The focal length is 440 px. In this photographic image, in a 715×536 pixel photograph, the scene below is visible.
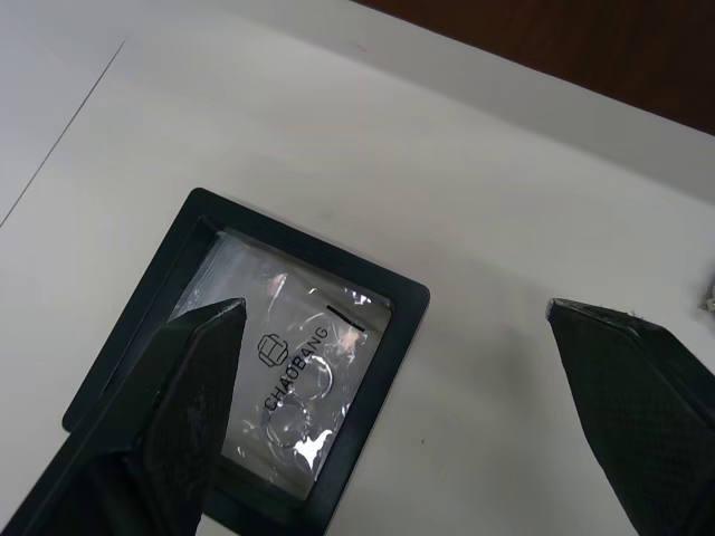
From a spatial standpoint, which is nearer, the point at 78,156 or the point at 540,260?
the point at 540,260

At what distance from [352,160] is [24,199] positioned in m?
0.115

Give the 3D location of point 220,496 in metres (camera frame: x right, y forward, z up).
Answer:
(-0.032, 0.100, -0.053)

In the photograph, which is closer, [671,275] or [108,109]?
[671,275]

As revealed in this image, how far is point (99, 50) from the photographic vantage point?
0.162 meters

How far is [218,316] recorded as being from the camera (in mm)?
84

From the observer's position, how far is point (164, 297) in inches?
4.64

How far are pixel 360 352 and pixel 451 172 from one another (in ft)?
0.194

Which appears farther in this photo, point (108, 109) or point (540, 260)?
point (108, 109)

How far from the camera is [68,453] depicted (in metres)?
0.054

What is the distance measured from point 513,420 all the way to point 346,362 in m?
0.043

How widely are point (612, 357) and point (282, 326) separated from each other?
0.255 ft

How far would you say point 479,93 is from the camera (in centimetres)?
13.7

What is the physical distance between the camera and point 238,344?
9.4 cm

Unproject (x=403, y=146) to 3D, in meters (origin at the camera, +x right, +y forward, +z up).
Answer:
(0.014, 0.135, 0.036)

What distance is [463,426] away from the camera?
11.0cm

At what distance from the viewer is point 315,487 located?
9.9 cm

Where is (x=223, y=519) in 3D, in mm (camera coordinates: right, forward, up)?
(-31, 100, -58)

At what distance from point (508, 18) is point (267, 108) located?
0.257ft

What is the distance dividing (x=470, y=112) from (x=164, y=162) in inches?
3.93

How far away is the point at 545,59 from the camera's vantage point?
0.427 ft
